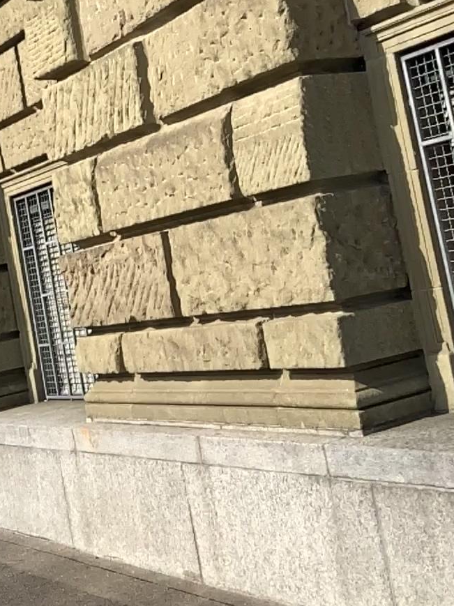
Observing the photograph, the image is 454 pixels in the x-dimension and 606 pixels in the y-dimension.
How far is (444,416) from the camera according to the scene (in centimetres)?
482

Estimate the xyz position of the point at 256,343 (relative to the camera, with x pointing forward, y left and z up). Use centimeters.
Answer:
(503, -13, -18)

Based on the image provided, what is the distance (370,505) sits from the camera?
4.52 meters

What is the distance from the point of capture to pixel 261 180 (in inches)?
191

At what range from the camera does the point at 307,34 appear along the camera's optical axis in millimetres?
4775

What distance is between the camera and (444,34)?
4.52 m

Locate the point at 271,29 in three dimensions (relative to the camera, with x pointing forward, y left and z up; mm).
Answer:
(4843, -202, 1199)

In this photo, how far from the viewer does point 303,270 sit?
15.8ft

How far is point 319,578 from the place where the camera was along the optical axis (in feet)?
15.5

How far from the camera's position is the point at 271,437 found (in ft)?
16.5

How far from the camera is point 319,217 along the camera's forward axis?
4793 millimetres
